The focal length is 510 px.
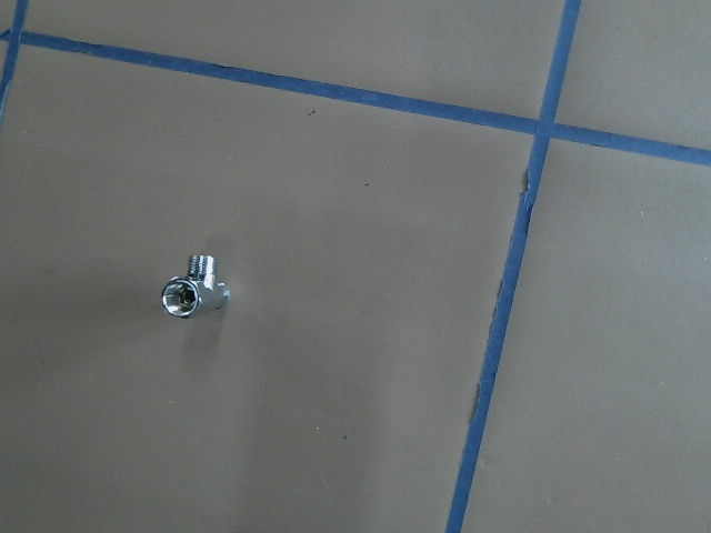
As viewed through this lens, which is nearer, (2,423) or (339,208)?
(339,208)

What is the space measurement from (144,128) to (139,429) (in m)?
0.222

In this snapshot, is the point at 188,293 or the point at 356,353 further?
the point at 356,353

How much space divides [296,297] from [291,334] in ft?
0.089

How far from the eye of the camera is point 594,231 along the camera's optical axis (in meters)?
0.343

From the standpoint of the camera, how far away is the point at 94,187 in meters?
0.383

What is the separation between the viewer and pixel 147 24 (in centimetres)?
37.9

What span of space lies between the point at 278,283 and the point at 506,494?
0.213 m

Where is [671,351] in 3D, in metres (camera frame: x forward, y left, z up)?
(0.337, -0.207, -0.057)

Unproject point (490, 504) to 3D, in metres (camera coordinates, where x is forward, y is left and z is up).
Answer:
(0.350, -0.091, -0.164)

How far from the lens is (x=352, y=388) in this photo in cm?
36.1

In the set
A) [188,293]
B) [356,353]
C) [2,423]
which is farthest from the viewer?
[2,423]

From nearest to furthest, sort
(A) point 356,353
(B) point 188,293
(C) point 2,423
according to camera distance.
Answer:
(B) point 188,293, (A) point 356,353, (C) point 2,423

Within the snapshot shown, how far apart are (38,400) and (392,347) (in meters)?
0.271

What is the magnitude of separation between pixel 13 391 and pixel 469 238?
0.359 meters

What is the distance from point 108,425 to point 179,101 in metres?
0.245

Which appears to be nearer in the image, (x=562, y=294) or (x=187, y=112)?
(x=562, y=294)

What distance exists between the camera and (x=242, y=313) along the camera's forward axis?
370 mm

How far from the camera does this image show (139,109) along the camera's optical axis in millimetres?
379

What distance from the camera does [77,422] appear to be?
1.257ft

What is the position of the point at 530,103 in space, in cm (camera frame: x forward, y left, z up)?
(34.8, -11.8, 10.9)

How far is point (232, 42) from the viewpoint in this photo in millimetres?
372

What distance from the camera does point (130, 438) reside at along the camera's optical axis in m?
0.379
